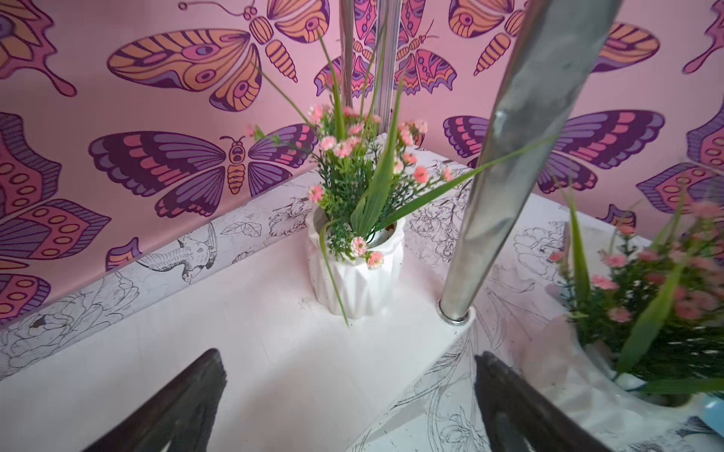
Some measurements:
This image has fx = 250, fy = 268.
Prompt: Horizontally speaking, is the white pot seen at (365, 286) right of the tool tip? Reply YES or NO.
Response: YES

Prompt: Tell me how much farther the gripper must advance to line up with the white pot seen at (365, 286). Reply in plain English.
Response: Along the gripper's pointing direction, the white pot seen at (365, 286) lies ahead of the fingertips by 9.6 centimetres.

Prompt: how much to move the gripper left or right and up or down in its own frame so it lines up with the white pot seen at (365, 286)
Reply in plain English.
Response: The in-plane displacement from the gripper axis to the white pot seen at (365, 286) amounts to 1.2 centimetres to the right and 4.7 centimetres down.

